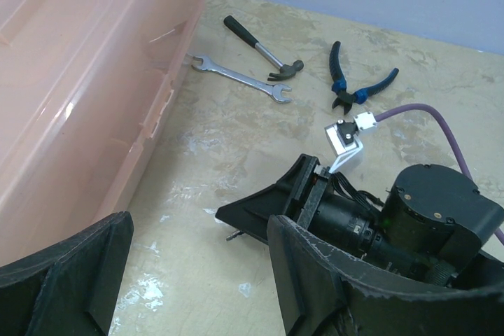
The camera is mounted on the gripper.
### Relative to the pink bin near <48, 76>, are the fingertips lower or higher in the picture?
lower

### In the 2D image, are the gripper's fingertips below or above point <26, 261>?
above

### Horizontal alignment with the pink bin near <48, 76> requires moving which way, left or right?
left

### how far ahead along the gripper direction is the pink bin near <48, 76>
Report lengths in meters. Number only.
0.112

